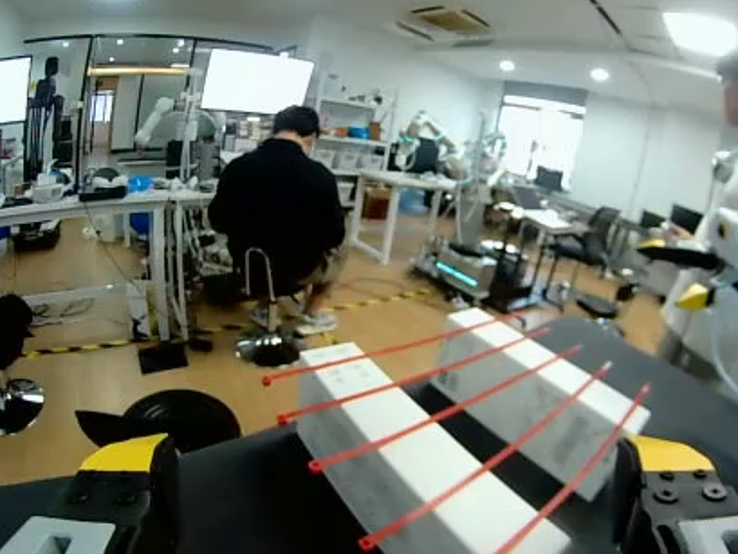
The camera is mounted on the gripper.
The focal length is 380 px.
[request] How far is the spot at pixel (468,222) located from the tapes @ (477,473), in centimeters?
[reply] 288 cm
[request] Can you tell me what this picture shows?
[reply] A robotics lab or workshop where a person in black sits facing away at a desk, with red stick-like strips laid across two pale blocks in the foreground.
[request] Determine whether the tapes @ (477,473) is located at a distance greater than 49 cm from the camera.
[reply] No
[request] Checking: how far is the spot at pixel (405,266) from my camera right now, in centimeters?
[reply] 341 cm
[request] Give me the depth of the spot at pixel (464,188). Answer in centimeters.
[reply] 296 cm
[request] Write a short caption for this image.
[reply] Red strips across two blocks in a lab
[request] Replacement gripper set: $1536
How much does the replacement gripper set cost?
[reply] $1536
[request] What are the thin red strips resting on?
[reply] They are resting on top of two white and grey blocks.
